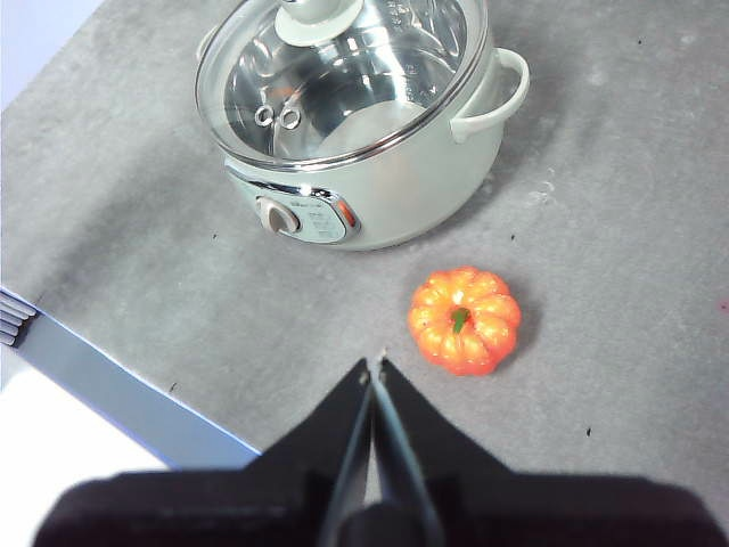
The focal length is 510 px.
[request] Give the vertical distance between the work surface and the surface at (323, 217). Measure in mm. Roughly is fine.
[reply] approx. 88 mm
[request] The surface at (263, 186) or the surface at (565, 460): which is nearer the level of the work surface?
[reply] the surface at (565, 460)
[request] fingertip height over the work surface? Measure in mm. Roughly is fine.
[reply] approx. 269 mm
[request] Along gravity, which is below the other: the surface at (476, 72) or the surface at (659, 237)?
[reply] the surface at (659, 237)
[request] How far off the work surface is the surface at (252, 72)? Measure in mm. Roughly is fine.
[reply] approx. 104 mm
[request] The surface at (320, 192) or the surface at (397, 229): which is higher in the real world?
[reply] the surface at (320, 192)
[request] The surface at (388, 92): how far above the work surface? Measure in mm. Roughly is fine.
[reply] approx. 29 mm
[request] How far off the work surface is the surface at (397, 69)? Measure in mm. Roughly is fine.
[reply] approx. 51 mm
